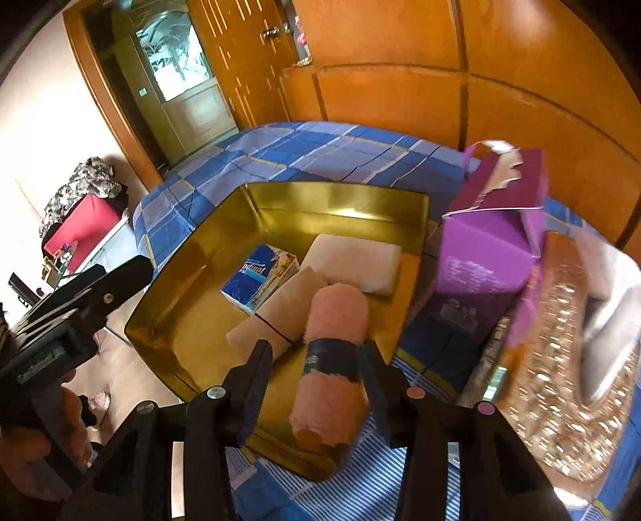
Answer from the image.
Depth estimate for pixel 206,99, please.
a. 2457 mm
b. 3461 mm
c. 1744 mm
a.
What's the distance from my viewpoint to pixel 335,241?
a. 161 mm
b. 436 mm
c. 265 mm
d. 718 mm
c.
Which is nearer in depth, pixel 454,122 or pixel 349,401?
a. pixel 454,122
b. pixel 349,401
b.
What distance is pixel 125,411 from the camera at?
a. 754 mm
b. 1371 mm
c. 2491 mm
a.
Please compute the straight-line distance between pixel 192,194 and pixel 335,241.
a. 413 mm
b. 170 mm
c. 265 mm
a.
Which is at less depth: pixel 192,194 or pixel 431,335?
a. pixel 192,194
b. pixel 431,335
b.
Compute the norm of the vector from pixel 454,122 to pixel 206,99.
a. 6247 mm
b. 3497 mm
b.
